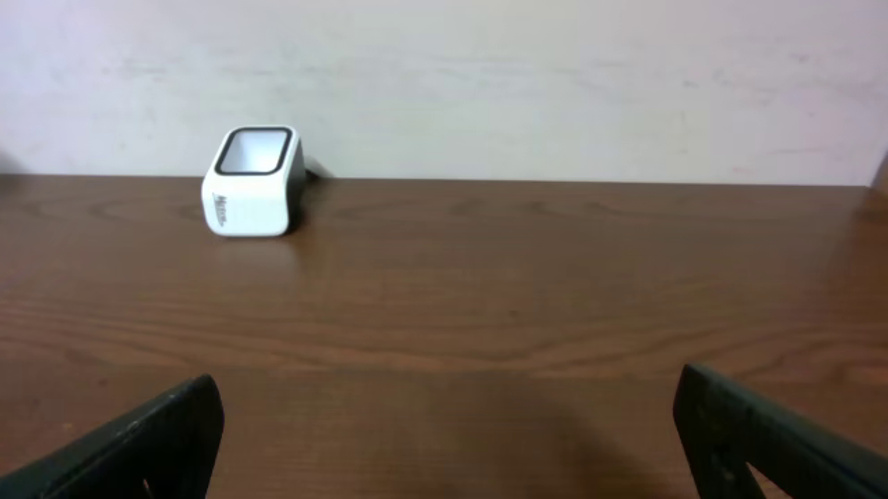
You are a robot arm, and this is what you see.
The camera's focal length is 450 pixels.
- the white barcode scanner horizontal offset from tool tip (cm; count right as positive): -19.2
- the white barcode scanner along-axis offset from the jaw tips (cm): 36.8
